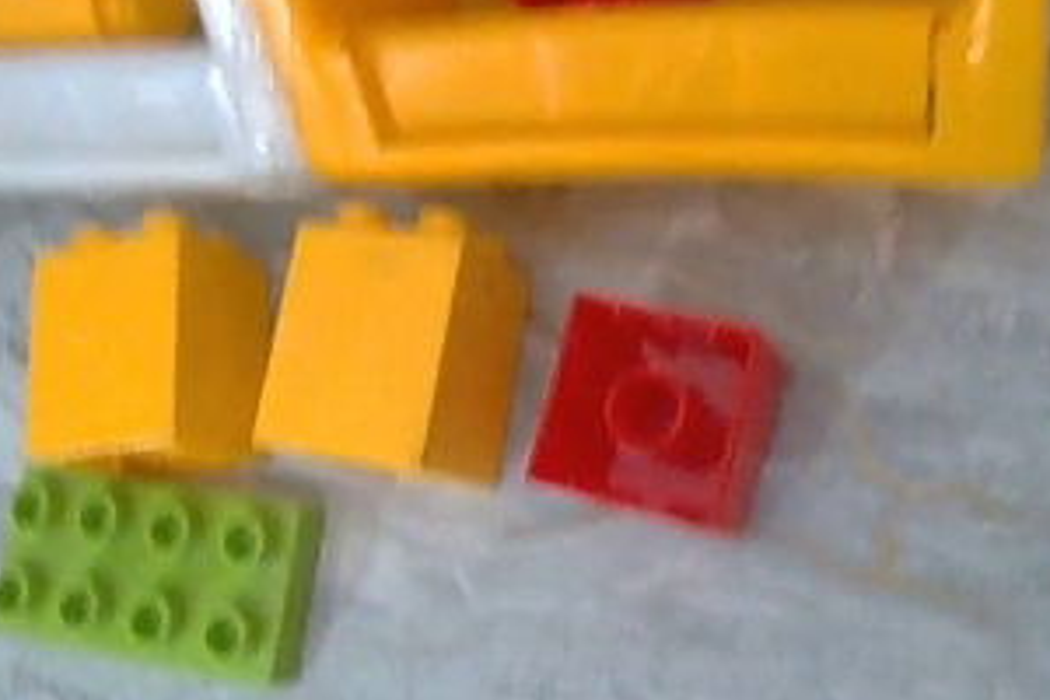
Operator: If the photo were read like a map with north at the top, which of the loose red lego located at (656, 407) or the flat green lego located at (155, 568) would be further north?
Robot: the loose red lego
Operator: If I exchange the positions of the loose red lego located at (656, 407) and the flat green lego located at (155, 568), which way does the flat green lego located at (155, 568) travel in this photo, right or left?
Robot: right
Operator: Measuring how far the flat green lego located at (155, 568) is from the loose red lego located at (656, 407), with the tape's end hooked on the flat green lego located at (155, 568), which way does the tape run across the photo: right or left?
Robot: right
